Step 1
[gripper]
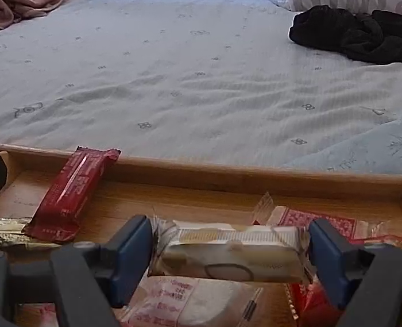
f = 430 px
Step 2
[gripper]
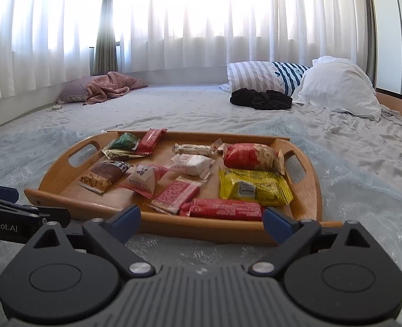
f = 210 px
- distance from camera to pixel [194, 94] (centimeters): 108.8
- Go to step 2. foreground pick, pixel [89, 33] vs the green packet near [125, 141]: green packet near [125, 141]
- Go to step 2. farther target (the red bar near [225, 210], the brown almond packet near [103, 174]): brown almond packet
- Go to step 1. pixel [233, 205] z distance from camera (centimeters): 28.7
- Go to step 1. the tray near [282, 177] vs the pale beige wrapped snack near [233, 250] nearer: pale beige wrapped snack
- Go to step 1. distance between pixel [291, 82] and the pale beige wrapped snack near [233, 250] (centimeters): 41.4
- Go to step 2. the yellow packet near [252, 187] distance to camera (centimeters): 21.7
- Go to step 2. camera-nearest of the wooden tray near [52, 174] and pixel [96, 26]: wooden tray near [52, 174]
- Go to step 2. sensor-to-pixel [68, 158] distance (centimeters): 28.4
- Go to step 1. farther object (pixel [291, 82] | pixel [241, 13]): pixel [241, 13]
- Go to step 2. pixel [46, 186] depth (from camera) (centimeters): 22.4
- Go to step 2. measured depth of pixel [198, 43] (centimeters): 148.1
